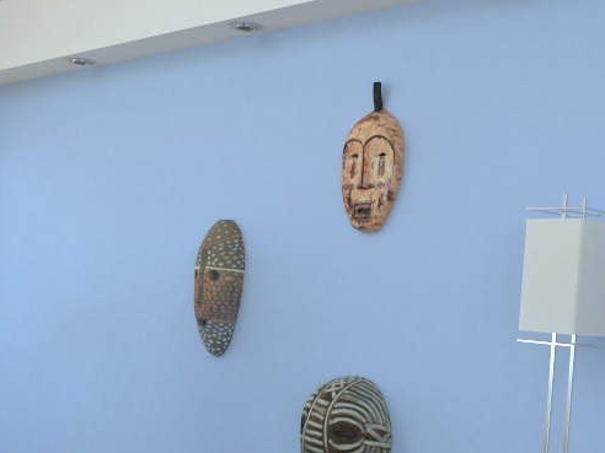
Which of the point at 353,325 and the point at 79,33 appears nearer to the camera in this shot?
the point at 353,325

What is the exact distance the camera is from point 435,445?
340 centimetres

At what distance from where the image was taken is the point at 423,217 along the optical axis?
3.54 metres

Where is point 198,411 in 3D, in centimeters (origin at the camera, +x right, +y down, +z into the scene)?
(-42, 74, 432)

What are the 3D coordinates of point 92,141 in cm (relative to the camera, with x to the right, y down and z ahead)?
(-98, -39, 512)

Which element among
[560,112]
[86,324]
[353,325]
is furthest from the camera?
[86,324]

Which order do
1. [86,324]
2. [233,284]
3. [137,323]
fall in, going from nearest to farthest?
[233,284] → [137,323] → [86,324]

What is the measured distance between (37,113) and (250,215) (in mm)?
1828

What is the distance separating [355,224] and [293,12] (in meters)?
0.81

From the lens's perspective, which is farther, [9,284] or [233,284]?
[9,284]

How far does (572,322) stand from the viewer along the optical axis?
2.79 metres

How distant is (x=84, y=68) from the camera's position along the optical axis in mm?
5225

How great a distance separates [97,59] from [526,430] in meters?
2.78

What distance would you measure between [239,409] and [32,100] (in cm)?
228

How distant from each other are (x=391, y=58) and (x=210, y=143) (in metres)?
1.00

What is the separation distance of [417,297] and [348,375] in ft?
1.32

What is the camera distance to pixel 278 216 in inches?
161

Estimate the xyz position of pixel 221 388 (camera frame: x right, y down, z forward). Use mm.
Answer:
(-314, 634, 4226)

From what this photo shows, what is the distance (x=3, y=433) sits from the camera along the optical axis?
18.1ft

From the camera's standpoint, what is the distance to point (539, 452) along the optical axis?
123 inches

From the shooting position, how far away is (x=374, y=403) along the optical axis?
3.55 meters

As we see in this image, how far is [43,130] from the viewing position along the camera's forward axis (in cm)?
547

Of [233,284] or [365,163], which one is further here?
[233,284]
